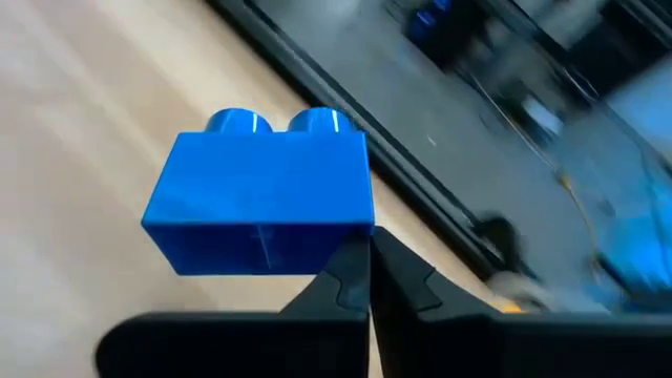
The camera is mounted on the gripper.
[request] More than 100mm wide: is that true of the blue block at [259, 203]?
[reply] nope
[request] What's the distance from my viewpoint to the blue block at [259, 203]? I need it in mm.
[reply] From where the picture was taken, the blue block at [259, 203] is about 97mm away.
